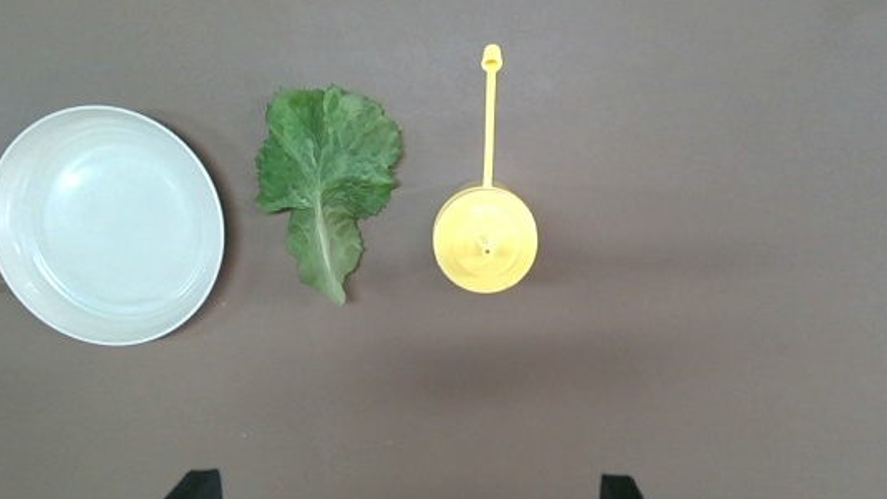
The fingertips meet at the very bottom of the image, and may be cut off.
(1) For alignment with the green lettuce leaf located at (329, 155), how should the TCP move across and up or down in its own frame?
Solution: left 91 mm / up 99 mm
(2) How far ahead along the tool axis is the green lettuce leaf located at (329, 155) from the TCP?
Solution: 369 mm
